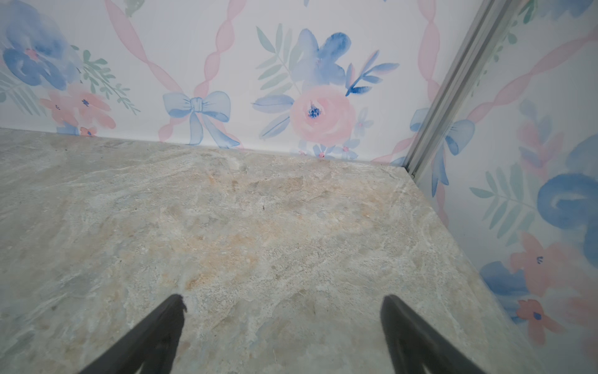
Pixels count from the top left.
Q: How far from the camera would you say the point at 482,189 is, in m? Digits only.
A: 0.352
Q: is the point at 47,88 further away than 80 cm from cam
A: Nope.
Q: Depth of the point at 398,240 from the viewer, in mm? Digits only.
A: 326
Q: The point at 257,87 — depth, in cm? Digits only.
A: 42.4
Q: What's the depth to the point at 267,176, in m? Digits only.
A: 0.422
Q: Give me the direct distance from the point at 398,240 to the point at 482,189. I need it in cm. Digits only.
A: 17.5
